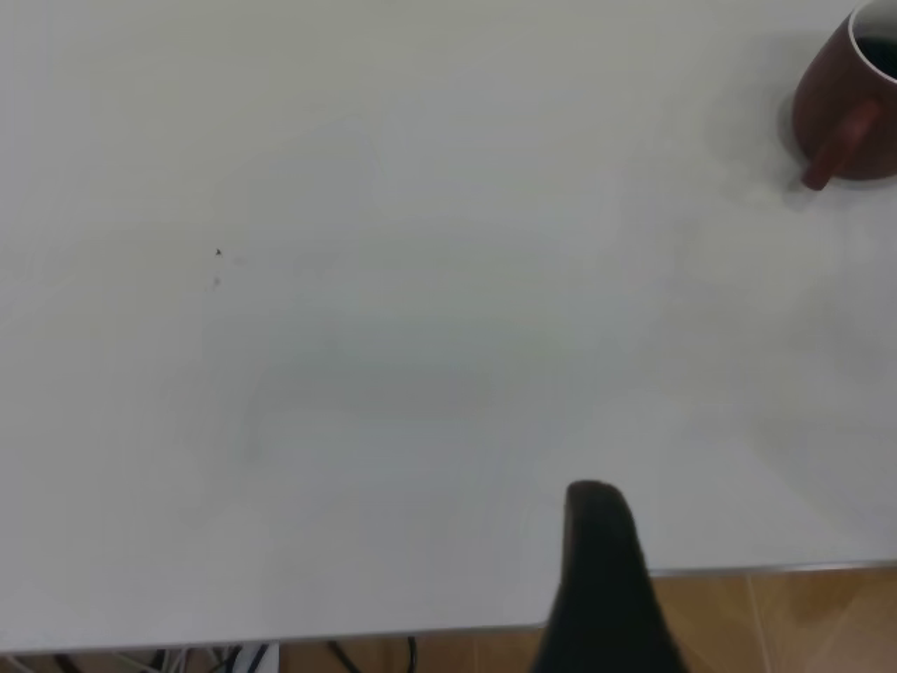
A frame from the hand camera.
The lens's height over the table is 46 cm.
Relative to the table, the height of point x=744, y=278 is 0 cm.
